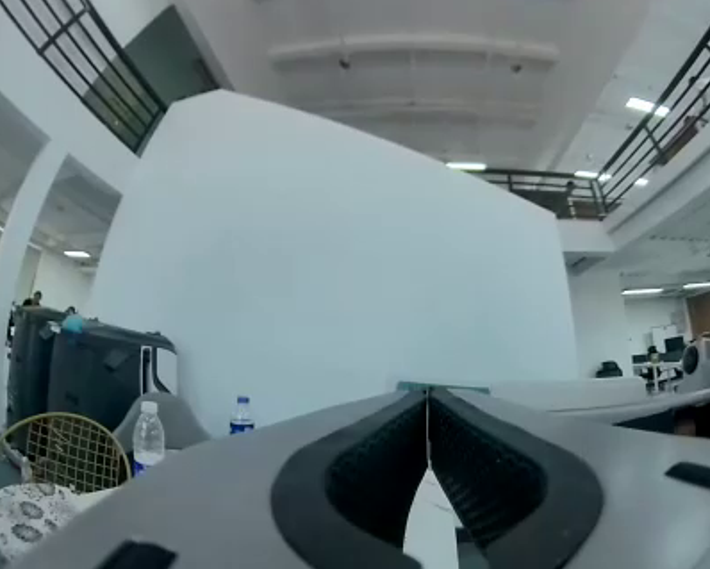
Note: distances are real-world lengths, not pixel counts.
Straight-line distance, pixel x=361, y=138 to pixel x=263, y=27? Roughly is fine. Tell me briefly.
approx 3.8 m
Straight-line distance, pixel x=580, y=134 to pixel x=193, y=261? Roughly is fine. Tell me briefly.
approx 6.9 m
Straight-line distance, pixel x=561, y=123 to pixel x=448, y=230? Roughly is fine. Tell me briefly.
approx 5.2 m
Next: pixel x=561, y=123 or pixel x=448, y=230, which is closer to the camera? Tell me briefly.
Going with pixel x=448, y=230.
For this image, determine the depth of pixel x=193, y=261. Roughly is fine. Answer in a sentence.
The camera is 1.8 m from pixel x=193, y=261.
